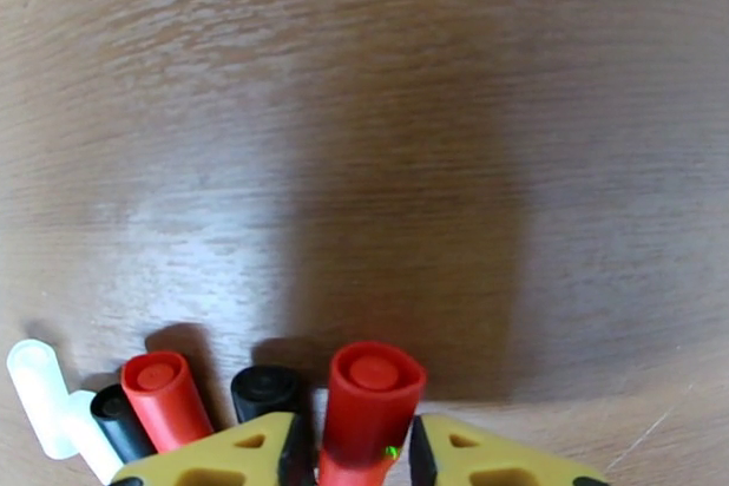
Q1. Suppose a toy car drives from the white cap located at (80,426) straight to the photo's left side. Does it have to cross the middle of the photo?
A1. No.

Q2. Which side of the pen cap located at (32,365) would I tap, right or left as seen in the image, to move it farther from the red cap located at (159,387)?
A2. Right.

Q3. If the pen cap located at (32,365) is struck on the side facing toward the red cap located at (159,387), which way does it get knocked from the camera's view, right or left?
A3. Left.

